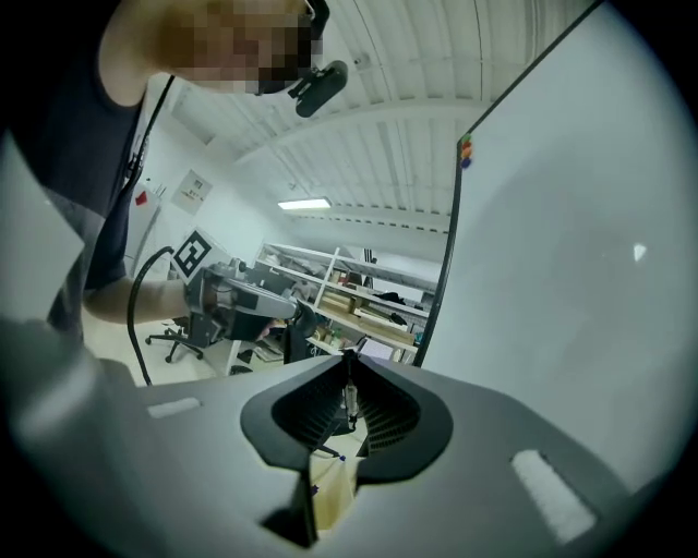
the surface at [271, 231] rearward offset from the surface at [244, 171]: 94 centimeters
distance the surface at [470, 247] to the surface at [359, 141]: 190 centimeters
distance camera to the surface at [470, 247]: 22 centimeters
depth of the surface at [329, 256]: 239 centimeters
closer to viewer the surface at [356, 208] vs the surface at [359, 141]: The surface at [359, 141]
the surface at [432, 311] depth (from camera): 26 centimeters
